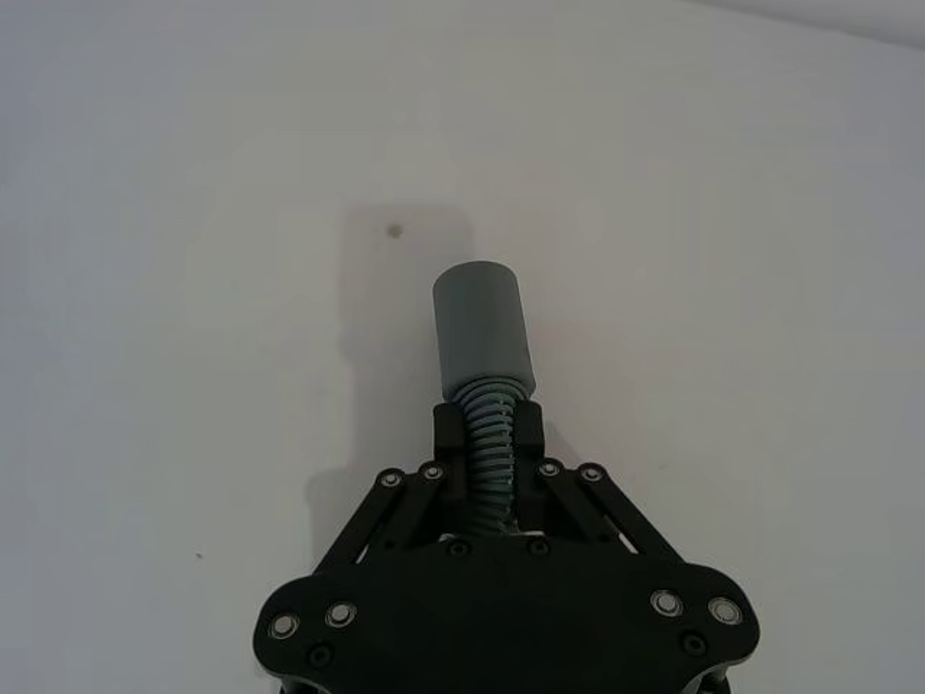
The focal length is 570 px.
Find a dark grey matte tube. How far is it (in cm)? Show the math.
Position in the image: (477, 295)
Opposite edges: (438, 334), (523, 326)
Size in the image = sqrt((523 - 438)^2 + (334 - 326)^2) = 85 px
Real size ≈ 2.5 cm
Depth = focal length * real size / size in the image = 570 * 2.5 / 85 = 16.8 cm
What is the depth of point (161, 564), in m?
0.15
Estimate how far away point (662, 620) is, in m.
0.10
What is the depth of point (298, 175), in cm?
19.6
